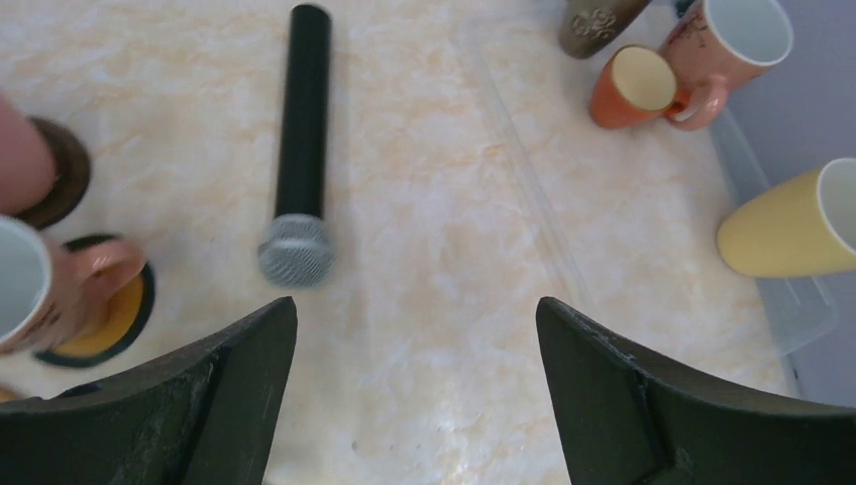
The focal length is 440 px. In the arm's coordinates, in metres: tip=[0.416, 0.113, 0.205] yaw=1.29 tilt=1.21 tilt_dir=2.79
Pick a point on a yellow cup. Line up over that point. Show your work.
Yellow cup: at (785, 237)
Where the gripper would land: (378, 355)
Offset right in the picture: about 0.303 m
Offset up in the picture: about 0.084 m
Picture right, in the arm's axes = (cos(yaw), sin(yaw)) = (cos(1.29), sin(1.29)) = (0.277, 0.961)
Picture up, in the arm's axes = (-sin(yaw), cos(yaw)) = (-0.961, 0.277)
Move = offset right * picture right + offset up * picture up = 0.303 * (0.277, 0.961) + 0.084 * (-0.961, 0.277) = (0.003, 0.314) m
New position = tip + move = (0.416, 0.113) + (0.003, 0.314) = (0.419, 0.427) m
Length of the move = sqrt(0.003^2 + 0.314^2) = 0.314 m
Already lined up (within 0.02 m)? 0.314 >= 0.02, so no
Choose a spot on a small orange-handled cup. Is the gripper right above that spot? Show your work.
Small orange-handled cup: at (637, 95)
Where the gripper would land: (378, 355)
Offset right in the picture: about 0.211 m
Offset up in the picture: about 0.216 m
Picture right, in the arm's axes = (cos(yaw), sin(yaw)) = (cos(1.29), sin(1.29)) = (0.277, 0.961)
Picture up, in the arm's axes = (-sin(yaw), cos(yaw)) = (-0.961, 0.277)
Move = offset right * picture right + offset up * picture up = 0.211 * (0.277, 0.961) + 0.216 * (-0.961, 0.277) = (-0.149, 0.263) m
New position = tip + move = (0.416, 0.113) + (-0.149, 0.263) = (0.267, 0.376) m
Length of the move = sqrt((-0.149)^2 + 0.263^2) = 0.302 m
Lined up (within 0.02 m)? 0.302 >= 0.02, so no
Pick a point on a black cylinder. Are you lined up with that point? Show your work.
Black cylinder: at (301, 138)
Where the gripper would land: (378, 355)
Offset right in the picture: about -0.065 m
Offset up in the picture: about 0.149 m
Picture right, in the arm's axes = (cos(yaw), sin(yaw)) = (cos(1.29), sin(1.29)) = (0.277, 0.961)
Picture up, in the arm's axes = (-sin(yaw), cos(yaw)) = (-0.961, 0.277)
Move = offset right * picture right + offset up * picture up = -0.065 * (0.277, 0.961) + 0.149 * (-0.961, 0.277) = (-0.161, -0.021) m
New position = tip + move = (0.416, 0.113) + (-0.161, -0.021) = (0.255, 0.092) m
Length of the move = sqrt((-0.161)^2 + (-0.021)^2) = 0.162 m
Lined up (within 0.02 m)? 0.162 >= 0.02, so no
